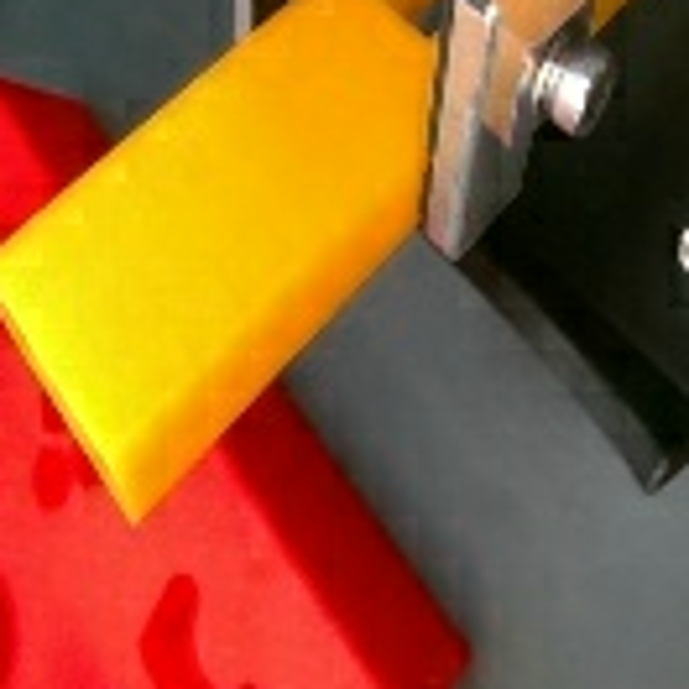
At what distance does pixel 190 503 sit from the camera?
9.44 inches

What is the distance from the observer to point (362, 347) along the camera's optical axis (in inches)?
10.53

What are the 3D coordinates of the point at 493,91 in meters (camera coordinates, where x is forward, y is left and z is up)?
(0.120, -0.022, 0.028)

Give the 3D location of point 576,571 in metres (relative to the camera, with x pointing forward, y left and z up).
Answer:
(0.232, -0.064, -0.047)

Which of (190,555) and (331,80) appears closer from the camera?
(331,80)

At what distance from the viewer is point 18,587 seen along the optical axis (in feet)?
0.919

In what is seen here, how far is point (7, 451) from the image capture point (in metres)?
0.284

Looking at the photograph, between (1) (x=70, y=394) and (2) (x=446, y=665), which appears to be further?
(2) (x=446, y=665)

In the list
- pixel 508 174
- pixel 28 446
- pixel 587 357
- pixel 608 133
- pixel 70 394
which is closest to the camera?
pixel 70 394

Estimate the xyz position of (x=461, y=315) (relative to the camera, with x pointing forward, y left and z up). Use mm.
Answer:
(249, -35, 7)

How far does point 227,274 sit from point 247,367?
12 mm

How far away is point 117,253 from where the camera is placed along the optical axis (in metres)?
0.128

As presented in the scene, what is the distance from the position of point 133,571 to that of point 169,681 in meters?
0.027

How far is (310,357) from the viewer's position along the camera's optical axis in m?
0.278

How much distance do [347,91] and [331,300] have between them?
0.098 ft

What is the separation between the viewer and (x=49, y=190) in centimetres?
27.5

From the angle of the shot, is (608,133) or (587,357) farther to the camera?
(608,133)

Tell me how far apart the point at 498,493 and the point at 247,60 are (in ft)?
0.446

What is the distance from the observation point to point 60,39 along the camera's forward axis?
346mm

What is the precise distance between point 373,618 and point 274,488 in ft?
0.128

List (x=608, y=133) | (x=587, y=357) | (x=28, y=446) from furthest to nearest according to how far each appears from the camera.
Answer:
(x=28, y=446)
(x=608, y=133)
(x=587, y=357)

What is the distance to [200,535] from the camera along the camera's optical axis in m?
0.237

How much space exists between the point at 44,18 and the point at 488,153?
0.927 feet
